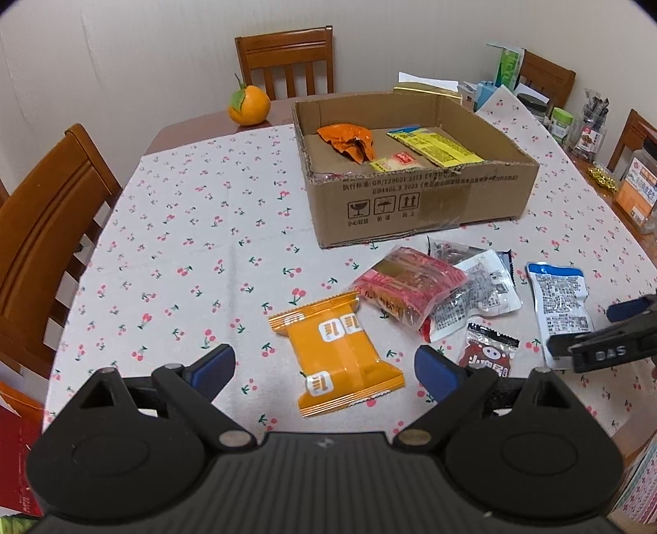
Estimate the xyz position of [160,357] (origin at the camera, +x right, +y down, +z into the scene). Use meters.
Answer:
(-0.140, 0.070, 0.227)

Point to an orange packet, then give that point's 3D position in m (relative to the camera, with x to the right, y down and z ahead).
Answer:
[343, 349], at (0.012, 0.049, 0.200)

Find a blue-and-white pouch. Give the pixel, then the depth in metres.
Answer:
[560,302], 0.236 metres

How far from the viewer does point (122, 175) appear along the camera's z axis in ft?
4.09

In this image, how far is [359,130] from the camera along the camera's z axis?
396mm

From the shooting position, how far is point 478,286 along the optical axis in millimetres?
227

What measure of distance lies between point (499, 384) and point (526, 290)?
22.2 cm

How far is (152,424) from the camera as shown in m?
0.06

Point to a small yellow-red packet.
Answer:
[391,162]

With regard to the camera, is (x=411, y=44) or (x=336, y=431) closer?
(x=336, y=431)

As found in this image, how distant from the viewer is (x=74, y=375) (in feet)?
0.69

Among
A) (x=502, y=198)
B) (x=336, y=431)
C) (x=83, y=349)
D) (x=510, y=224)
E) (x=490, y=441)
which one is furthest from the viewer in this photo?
(x=510, y=224)

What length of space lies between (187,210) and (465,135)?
1.334 feet

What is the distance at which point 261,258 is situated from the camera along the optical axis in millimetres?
294

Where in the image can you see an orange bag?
[349,139]

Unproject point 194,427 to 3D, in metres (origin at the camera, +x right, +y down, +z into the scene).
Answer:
(-0.032, 0.037, 0.064)

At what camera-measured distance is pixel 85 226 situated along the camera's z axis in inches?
15.45

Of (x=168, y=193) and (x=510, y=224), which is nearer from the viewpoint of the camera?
(x=510, y=224)

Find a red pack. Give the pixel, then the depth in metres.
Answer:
(406, 285), 0.217 metres

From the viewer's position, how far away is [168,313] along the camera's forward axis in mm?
256

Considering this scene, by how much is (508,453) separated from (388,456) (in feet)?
0.09

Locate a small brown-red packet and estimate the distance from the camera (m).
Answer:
(488, 353), 0.209 m

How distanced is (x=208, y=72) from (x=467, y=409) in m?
1.39
